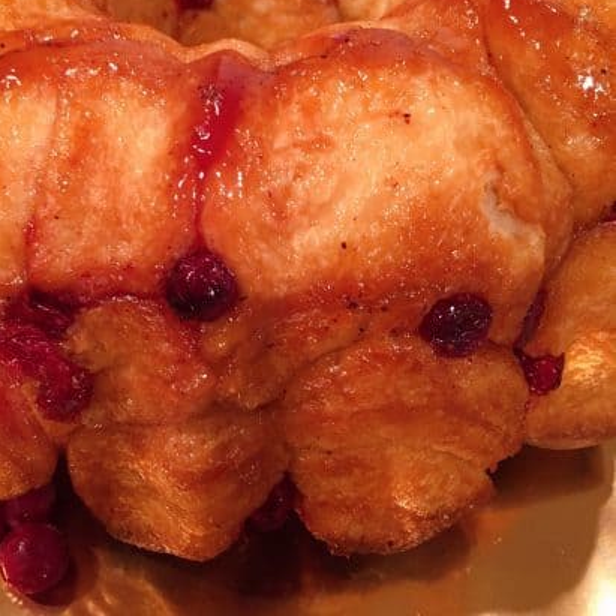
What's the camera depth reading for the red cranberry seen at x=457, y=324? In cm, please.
32.2 cm
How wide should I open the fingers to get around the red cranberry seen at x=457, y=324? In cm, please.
1.4 cm
